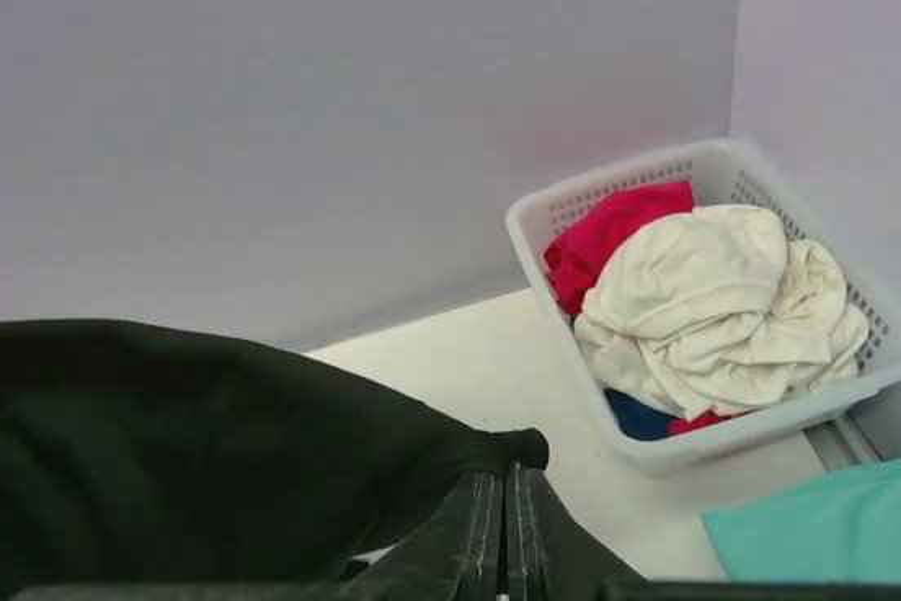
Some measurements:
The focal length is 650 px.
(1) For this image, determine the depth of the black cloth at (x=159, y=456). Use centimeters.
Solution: 21.8
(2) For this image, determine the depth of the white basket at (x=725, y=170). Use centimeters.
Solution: 67.5
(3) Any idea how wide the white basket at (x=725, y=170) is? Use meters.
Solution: 0.261
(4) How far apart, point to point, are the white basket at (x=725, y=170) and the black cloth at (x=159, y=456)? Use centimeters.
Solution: 62.9
